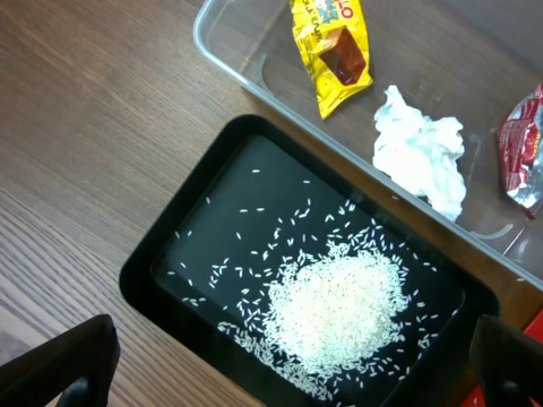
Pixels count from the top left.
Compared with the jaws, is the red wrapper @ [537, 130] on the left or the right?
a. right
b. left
a. right
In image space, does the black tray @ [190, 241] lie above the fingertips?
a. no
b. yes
b. yes
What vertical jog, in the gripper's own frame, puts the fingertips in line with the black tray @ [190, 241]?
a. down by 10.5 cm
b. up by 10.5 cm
a. down by 10.5 cm
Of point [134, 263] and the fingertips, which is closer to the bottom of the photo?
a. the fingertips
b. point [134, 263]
a. the fingertips
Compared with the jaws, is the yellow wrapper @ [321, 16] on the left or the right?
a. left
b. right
b. right
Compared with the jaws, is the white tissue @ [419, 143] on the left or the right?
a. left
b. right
b. right
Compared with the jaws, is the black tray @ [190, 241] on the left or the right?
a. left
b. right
a. left
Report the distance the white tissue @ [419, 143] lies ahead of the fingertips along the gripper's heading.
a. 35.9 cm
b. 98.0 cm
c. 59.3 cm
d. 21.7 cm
d. 21.7 cm
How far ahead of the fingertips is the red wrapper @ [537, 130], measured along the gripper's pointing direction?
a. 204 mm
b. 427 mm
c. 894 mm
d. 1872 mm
a. 204 mm
